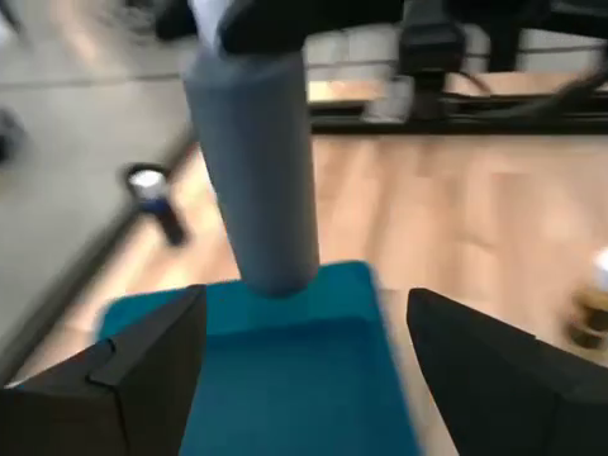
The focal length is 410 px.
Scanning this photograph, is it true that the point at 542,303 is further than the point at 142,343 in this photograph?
Yes

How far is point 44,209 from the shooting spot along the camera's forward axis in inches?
87.84

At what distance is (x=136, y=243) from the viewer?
0.53 m

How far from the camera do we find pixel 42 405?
4.0 cm

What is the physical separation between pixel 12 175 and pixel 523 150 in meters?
3.03

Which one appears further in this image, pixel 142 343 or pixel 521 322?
pixel 521 322

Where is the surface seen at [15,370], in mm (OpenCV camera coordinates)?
(-302, 149, 401)

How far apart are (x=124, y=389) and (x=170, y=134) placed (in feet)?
8.94

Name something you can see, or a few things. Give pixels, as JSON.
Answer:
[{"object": "bottle", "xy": [256, 179]}]

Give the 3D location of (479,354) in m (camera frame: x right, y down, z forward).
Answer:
(0.032, 0.023, 0.078)

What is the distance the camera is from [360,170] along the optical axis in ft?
1.86

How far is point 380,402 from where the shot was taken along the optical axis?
1.108ft

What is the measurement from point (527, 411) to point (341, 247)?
0.40 meters

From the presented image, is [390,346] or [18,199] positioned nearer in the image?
[390,346]

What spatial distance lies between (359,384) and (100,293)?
32.3 cm

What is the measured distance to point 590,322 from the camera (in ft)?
1.03

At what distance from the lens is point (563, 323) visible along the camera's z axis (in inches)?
14.27

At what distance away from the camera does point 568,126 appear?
54.1cm
